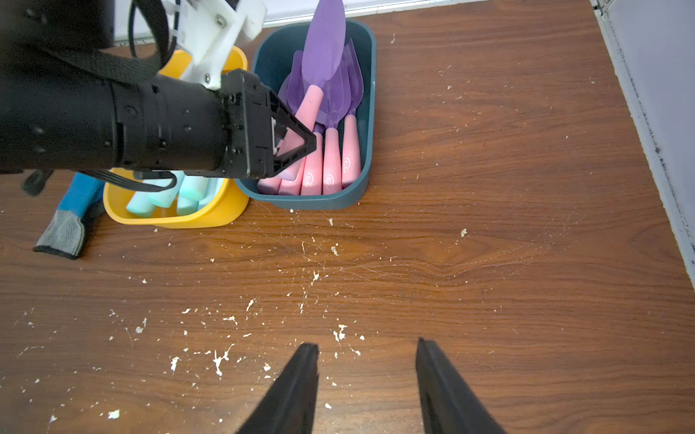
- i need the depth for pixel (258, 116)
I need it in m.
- The depth is 0.177 metres.
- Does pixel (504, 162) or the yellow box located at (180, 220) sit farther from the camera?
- It would be pixel (504, 162).
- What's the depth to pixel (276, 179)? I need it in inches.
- Somewhere near 12.3 inches.
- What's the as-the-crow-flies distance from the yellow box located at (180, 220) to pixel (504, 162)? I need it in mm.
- That's roughly 402 millimetres.
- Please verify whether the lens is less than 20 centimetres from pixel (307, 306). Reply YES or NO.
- NO.
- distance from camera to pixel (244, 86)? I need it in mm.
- Somewhere near 167 millimetres.
